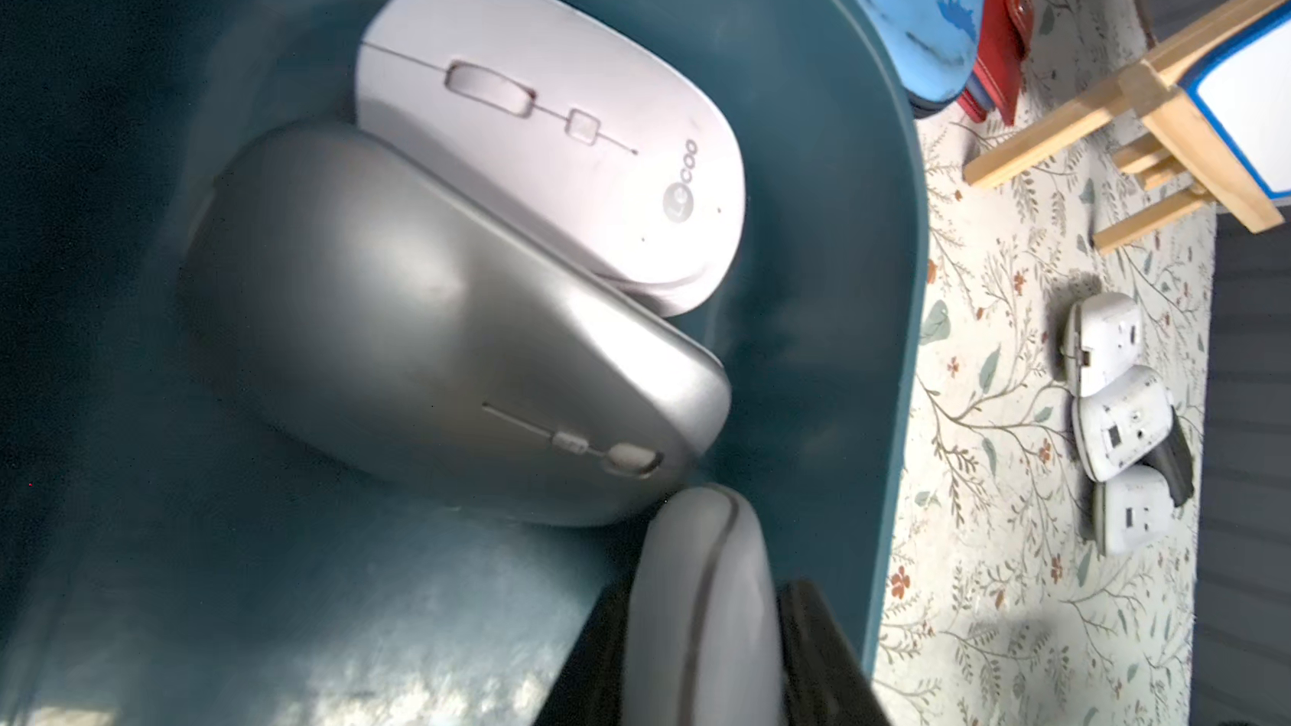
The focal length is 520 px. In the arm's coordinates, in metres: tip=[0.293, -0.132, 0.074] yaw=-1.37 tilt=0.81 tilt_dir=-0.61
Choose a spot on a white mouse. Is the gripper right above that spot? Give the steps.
White mouse: pixel (551, 126)
Where the gripper would land: (578, 524)
Error right in the picture ~ -0.019 m
Error up in the picture ~ 0.089 m
Picture right, in the arm's axes = (cos(yaw), sin(yaw)) = (cos(-1.37), sin(-1.37)) = (0.199, -0.980)
Picture up, in the arm's axes = (-sin(yaw), cos(yaw)) = (0.980, 0.199)
Move = error right * picture right + error up * picture up = -0.019 * (0.199, -0.980) + 0.089 * (0.980, 0.199) = (0.083, 0.036) m
Goal = tip + move = (0.293, -0.132) + (0.083, 0.036) = (0.376, -0.096) m
Length of the move = sqrt(0.083**2 + 0.036**2) = 0.090 m
Lined up (within 0.02 m)? 0.090 >= 0.02, so no
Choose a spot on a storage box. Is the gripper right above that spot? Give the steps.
Storage box: pixel (904, 255)
Where the gripper would land: (578, 524)
Error right in the picture ~ 0.058 m
Error up in the picture ~ 0.066 m
Picture right, in the arm's axes = (cos(yaw), sin(yaw)) = (cos(-1.37), sin(-1.37)) = (0.199, -0.980)
Picture up, in the arm's axes = (-sin(yaw), cos(yaw)) = (0.980, 0.199)
Move = error right * picture right + error up * picture up = 0.058 * (0.199, -0.980) + 0.066 * (0.980, 0.199) = (0.076, -0.044) m
Goal = tip + move = (0.293, -0.132) + (0.076, -0.044) = (0.369, -0.176) m
Length of the move = sqrt(0.076**2 + (-0.044)**2) = 0.088 m
Lined up (within 0.02 m)? 0.088 >= 0.02, so no
